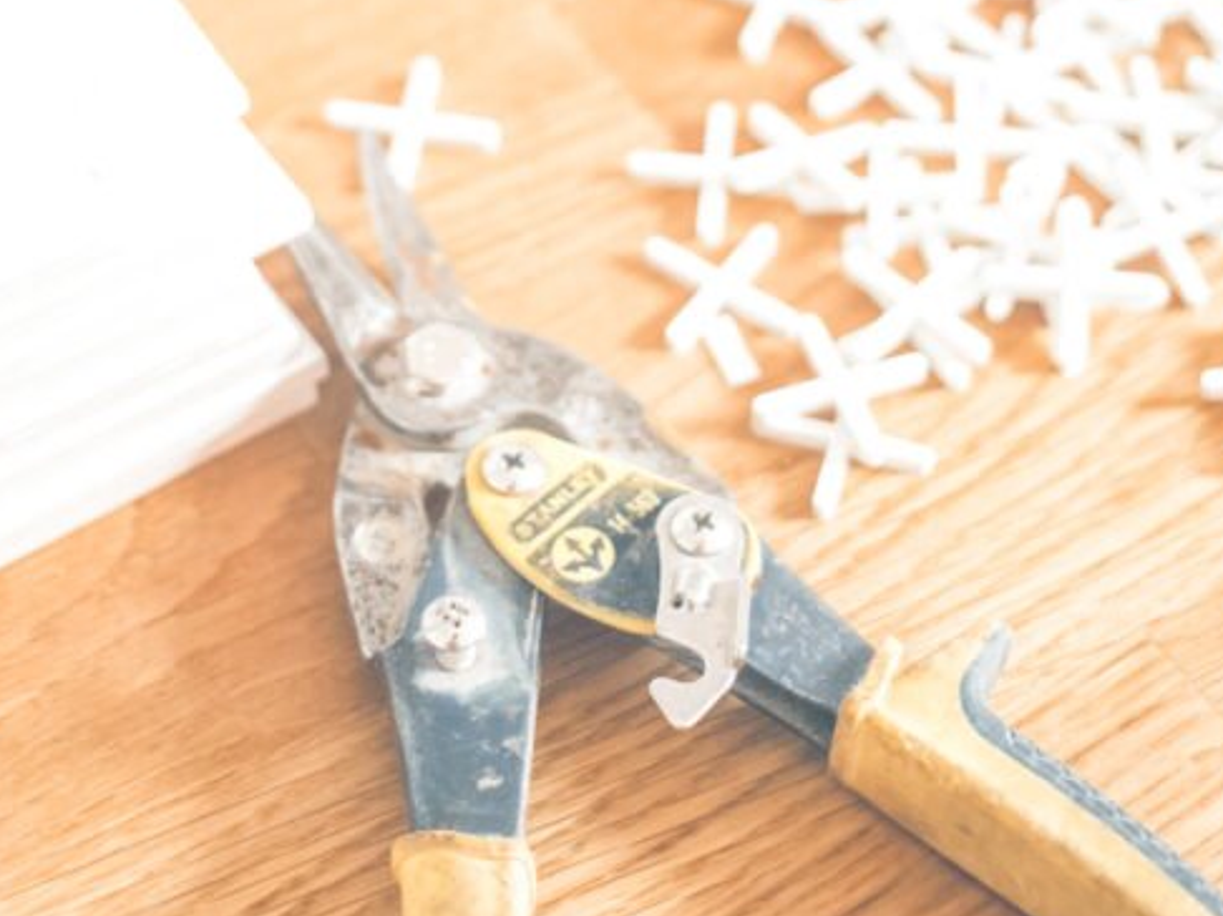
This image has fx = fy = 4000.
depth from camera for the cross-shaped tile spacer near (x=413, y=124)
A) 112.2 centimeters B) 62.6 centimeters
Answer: B) 62.6 centimeters
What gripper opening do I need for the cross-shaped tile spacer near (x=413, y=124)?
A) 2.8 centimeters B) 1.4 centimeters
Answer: A) 2.8 centimeters
